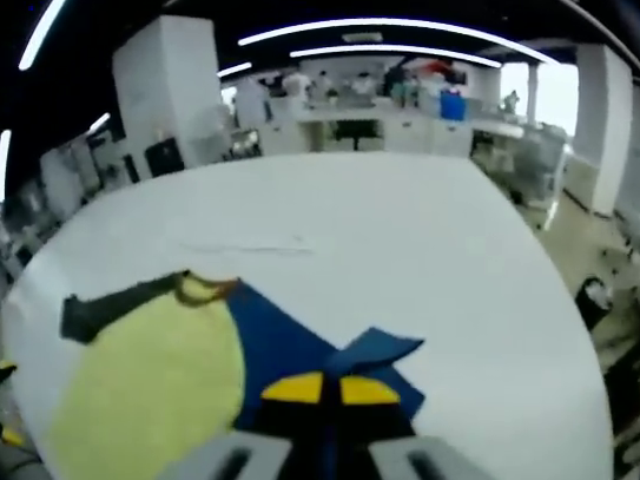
- Need depth of pixel x=312, y=401 from the camera. I need it in metres. Leave out the unit.
= 0.079
- At what distance from the camera does the garment at x=151, y=385 appear (metres)? Leave out the unit.
= 0.216
- Is pixel x=407, y=309 less than 0.7 m away from where the picture was taken?
= Yes.
- How much distance separates the camera from the white table at x=410, y=249 (metres)? Leave out the unit.
= 0.387
- Estimate the distance between the camera and pixel x=434, y=189. I need it in metres. Leave out the unit.
= 0.570
- More than 0.17 m between the camera and the blue sleeve at x=292, y=349?
= Yes.
- whether pixel x=386, y=144 is farther from the viewer than pixel x=266, y=329
= Yes.
- how far away is the blue sleeve at x=292, y=349 from the garment at x=151, y=385
I need it in metres. Leave out the unit.
= 0.194
